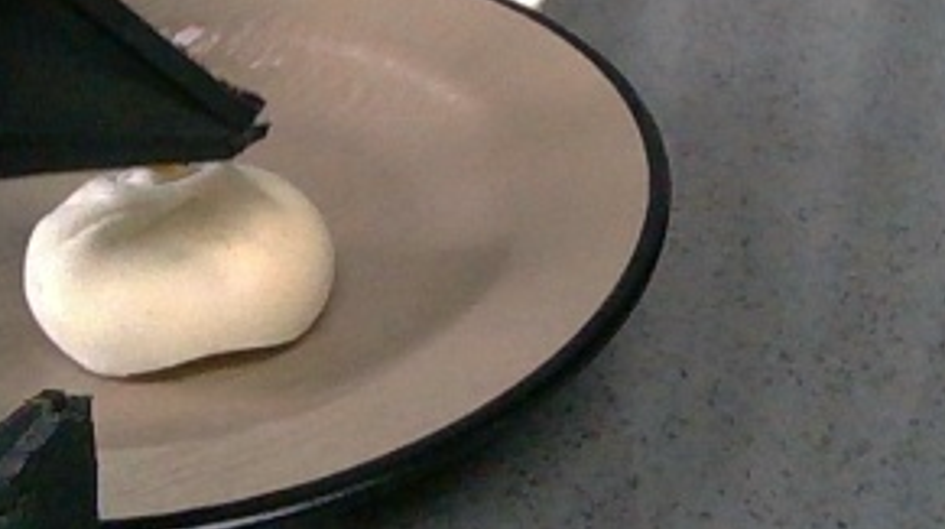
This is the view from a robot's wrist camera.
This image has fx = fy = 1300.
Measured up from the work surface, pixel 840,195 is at 0.0 cm.
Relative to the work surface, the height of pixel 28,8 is 10.4 cm.
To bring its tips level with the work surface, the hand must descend 12.6 cm.
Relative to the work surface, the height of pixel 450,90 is 3.6 cm.
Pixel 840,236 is 0.0 cm above the work surface.
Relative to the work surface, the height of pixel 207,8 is 4.1 cm.
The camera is 19.6 cm above the work surface.
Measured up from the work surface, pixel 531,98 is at 4.2 cm.
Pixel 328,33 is 3.8 cm above the work surface.
